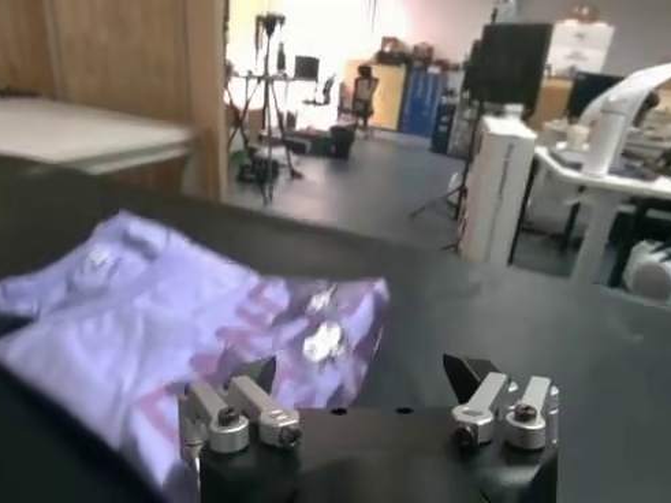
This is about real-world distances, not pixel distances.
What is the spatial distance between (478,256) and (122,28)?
1.33 m

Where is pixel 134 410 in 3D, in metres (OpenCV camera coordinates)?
(-0.106, 0.084, 0.237)

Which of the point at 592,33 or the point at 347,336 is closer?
the point at 347,336

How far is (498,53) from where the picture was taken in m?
1.94

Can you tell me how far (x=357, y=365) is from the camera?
0.27 m

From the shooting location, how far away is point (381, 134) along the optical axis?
690.7cm

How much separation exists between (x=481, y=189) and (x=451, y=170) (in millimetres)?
4187

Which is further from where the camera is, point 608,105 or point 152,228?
point 608,105

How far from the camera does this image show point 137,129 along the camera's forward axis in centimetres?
115.8

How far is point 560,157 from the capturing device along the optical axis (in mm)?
1338

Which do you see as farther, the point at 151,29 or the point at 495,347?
the point at 151,29

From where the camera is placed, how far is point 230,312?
0.31 m

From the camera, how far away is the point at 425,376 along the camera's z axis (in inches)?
13.16

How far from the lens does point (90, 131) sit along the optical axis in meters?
1.05

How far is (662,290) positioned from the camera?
227.2 cm

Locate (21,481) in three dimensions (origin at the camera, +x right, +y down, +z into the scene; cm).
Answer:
(-15.6, 11.5, 22.2)

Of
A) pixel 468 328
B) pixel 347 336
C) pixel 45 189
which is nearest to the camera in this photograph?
pixel 347 336

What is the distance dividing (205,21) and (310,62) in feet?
16.74

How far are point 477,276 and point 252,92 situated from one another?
14.324 ft

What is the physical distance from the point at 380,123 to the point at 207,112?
19.366ft

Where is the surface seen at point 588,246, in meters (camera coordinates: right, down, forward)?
(0.750, -0.014, 1.319)

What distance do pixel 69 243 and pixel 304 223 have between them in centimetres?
27.3

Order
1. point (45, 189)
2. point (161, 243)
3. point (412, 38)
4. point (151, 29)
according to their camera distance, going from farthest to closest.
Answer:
point (412, 38)
point (151, 29)
point (45, 189)
point (161, 243)
